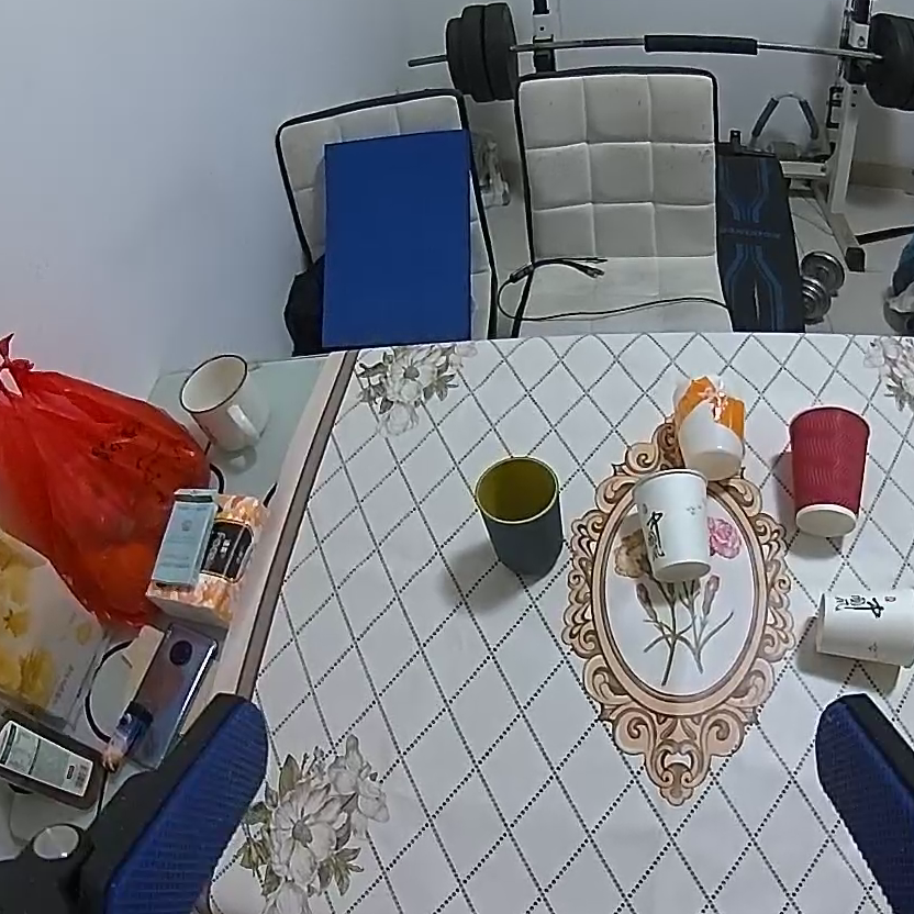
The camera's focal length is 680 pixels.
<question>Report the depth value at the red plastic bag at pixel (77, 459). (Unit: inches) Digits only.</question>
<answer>23.5</answer>
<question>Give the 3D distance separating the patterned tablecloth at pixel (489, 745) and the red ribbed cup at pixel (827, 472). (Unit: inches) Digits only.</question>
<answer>16.0</answer>
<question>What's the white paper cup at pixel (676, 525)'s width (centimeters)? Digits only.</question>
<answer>6.2</answer>
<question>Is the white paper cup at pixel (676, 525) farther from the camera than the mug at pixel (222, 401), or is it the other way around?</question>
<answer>mug</answer>
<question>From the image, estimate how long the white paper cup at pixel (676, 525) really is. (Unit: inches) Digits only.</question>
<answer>4.1</answer>
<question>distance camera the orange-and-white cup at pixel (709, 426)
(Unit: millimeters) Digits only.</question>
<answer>655</answer>
